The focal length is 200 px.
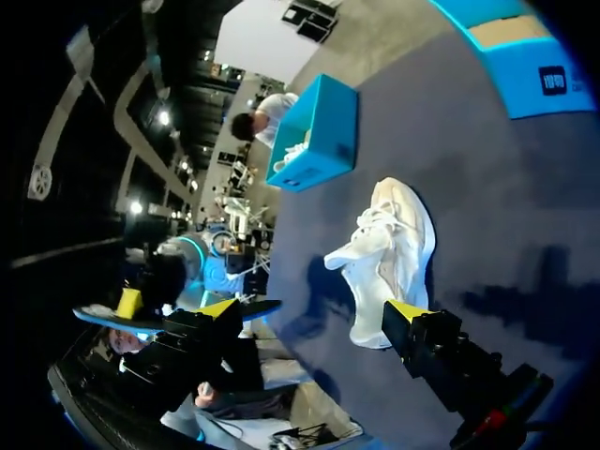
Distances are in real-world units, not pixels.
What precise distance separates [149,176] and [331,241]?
24.628ft

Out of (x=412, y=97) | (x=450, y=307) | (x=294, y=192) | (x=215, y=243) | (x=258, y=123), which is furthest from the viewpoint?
(x=215, y=243)

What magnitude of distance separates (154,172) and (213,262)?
17.243 feet

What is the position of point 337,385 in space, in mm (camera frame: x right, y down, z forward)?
(64, 412, 402)

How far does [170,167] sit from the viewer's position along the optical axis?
5800 mm

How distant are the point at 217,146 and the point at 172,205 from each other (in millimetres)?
2770

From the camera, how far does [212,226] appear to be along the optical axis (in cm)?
322.6

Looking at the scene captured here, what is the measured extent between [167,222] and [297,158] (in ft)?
24.706

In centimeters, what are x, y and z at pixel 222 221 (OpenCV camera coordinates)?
(-172.6, -16.8, 349.8)

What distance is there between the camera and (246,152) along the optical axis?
21.911 feet

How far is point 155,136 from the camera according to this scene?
4.765 m

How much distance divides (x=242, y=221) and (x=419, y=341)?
3.317 meters

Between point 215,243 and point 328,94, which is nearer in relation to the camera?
point 328,94

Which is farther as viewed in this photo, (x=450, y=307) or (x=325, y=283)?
(x=325, y=283)

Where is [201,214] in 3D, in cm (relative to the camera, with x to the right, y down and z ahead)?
(-408.4, -59.5, 637.8)

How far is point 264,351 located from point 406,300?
1.040m

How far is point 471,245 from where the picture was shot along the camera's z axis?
22.0 centimetres

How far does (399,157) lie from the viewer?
366 millimetres

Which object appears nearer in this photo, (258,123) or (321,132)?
(321,132)

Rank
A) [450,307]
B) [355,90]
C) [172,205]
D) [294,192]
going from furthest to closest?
[172,205] > [294,192] > [355,90] > [450,307]

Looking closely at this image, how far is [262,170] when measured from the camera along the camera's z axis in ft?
17.847

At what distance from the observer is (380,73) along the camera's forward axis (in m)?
0.435

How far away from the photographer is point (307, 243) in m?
0.661
